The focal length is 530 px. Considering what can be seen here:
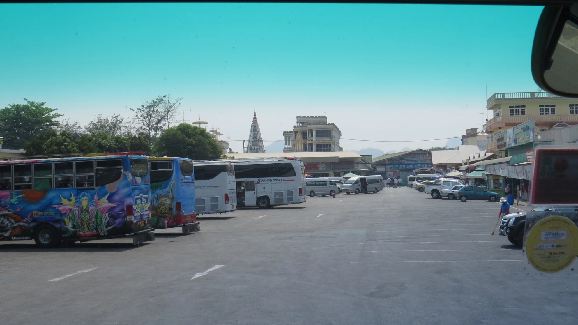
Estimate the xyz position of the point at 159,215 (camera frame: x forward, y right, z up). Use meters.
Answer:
(20.42, -4.98, -2.04)

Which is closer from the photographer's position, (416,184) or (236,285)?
(236,285)

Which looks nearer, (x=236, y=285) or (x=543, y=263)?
(x=543, y=263)

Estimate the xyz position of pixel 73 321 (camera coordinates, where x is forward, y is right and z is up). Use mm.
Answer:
(7540, -3078, -2273)

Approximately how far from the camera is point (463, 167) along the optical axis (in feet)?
225

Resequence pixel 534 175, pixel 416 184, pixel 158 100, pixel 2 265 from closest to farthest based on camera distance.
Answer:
pixel 534 175 → pixel 2 265 → pixel 158 100 → pixel 416 184

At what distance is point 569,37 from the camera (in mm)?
2864

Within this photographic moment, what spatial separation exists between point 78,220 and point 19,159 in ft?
10.2

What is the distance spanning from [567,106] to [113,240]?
633 inches

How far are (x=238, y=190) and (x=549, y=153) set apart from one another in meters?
34.2

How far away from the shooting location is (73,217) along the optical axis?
667 inches

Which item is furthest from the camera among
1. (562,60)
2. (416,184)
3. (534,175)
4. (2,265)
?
(416,184)

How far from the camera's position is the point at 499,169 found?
33.2 m

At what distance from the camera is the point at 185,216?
69.5 feet

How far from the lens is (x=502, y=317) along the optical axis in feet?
24.4

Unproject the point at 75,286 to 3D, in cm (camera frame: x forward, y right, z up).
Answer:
(1029, -415, -242)

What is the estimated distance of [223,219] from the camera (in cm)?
2823

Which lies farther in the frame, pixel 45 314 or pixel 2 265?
pixel 2 265

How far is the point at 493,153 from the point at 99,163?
33.7m

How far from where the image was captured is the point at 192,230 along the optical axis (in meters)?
21.6

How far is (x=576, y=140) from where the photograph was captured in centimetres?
1324

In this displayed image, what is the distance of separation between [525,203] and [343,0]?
11.7 ft

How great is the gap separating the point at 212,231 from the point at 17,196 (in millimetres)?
7313
